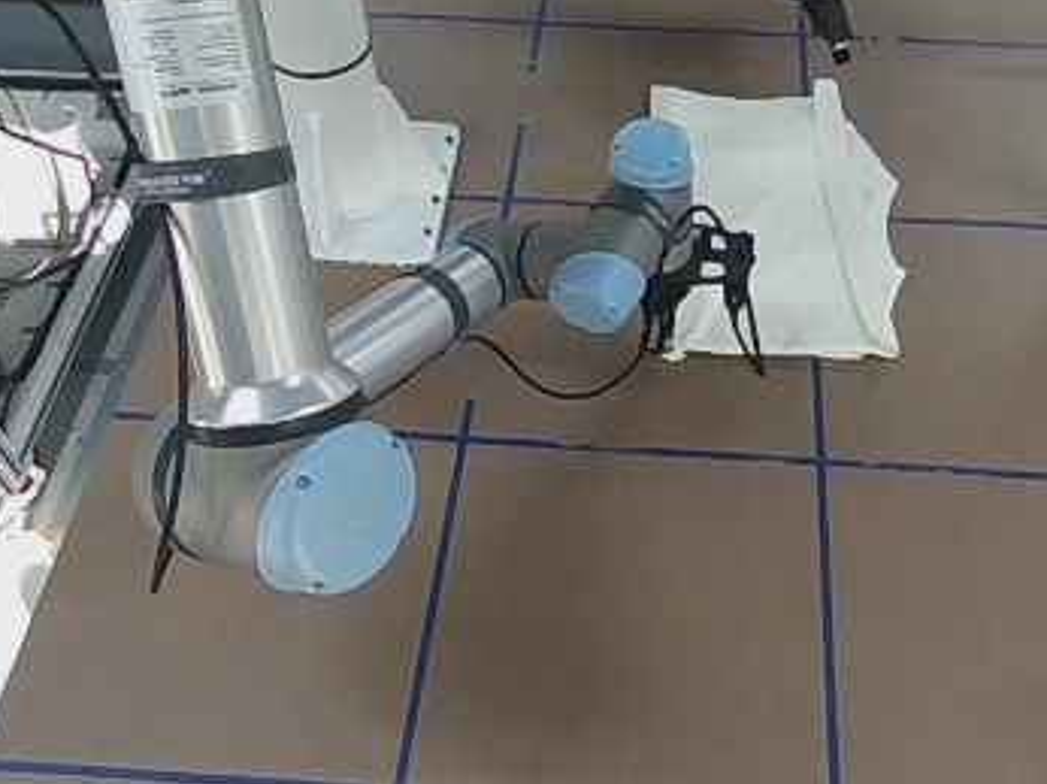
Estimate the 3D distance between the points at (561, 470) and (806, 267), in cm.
42.8
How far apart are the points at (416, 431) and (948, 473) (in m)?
0.592
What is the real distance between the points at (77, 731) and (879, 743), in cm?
75.3
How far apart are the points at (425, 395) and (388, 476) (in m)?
0.563
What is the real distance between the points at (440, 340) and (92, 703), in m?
0.488
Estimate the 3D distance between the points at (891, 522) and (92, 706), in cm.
82.0
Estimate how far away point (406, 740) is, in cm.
105.0
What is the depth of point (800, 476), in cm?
122.4
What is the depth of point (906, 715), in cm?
106.2
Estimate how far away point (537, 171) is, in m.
1.510
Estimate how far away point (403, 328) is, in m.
0.949
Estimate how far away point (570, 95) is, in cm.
160.6
